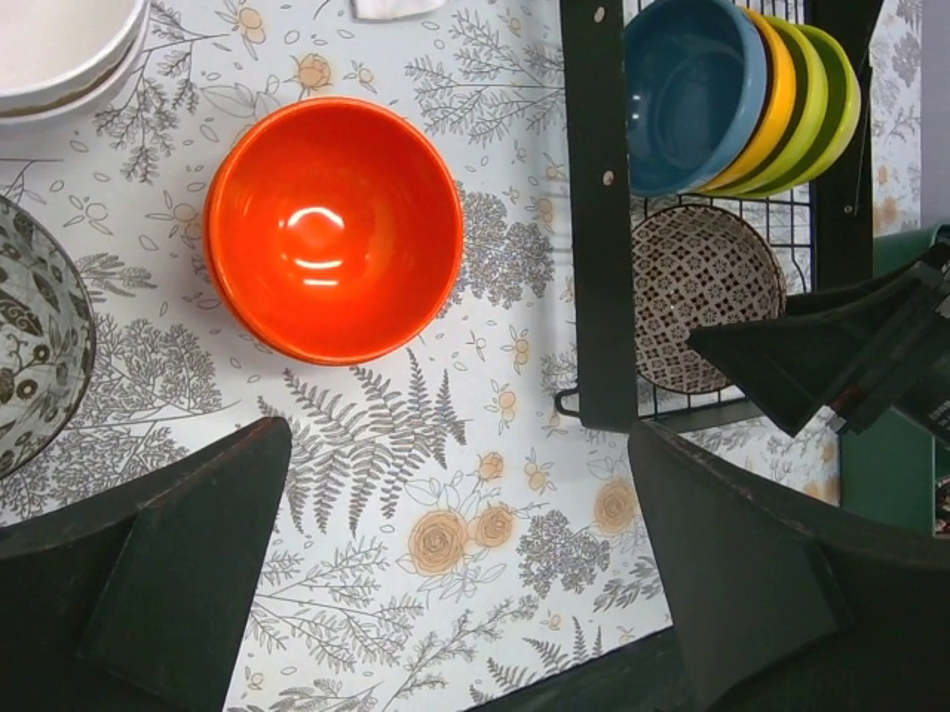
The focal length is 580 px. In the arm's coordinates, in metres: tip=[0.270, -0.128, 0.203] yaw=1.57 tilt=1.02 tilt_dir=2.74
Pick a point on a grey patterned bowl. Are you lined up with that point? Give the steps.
Grey patterned bowl: at (30, 349)
Where the gripper would land if it went straight down: (276, 402)
Offset right in the picture ≈ -0.105 m
Offset up in the picture ≈ 0.024 m
Picture right, in the arm's axes = (cos(yaw), sin(yaw)) = (cos(1.57), sin(1.57)) = (0.001, 1.000)
Picture up, in the arm's axes = (-sin(yaw), cos(yaw)) = (-1.000, 0.001)
Move = offset right * picture right + offset up * picture up = -0.105 * (0.001, 1.000) + 0.024 * (-1.000, 0.001) = (-0.024, -0.105) m
Target = tip + move = (0.270, -0.128) + (-0.024, -0.105) = (0.246, -0.233) m
Distance to move = sqrt((-0.024)^2 + (-0.105)^2) = 0.108 m
Lined up (within 0.02 m)? 0.108 >= 0.02, so no
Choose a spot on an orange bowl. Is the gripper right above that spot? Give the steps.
Orange bowl: at (333, 230)
Where the gripper would land if it went straight down: (276, 402)
Offset right in the picture ≈ 0.017 m
Offset up in the picture ≈ 0.085 m
Picture right, in the arm's axes = (cos(yaw), sin(yaw)) = (cos(1.57), sin(1.57)) = (0.001, 1.000)
Picture up, in the arm's axes = (-sin(yaw), cos(yaw)) = (-1.000, 0.001)
Move = offset right * picture right + offset up * picture up = 0.017 * (0.001, 1.000) + 0.085 * (-1.000, 0.001) = (-0.085, 0.017) m
Target = tip + move = (0.270, -0.128) + (-0.085, 0.017) = (0.185, -0.111) m
Distance to move = sqrt((-0.085)^2 + 0.017^2) = 0.087 m
Lined up (within 0.02 m)? 0.087 >= 0.02, so no
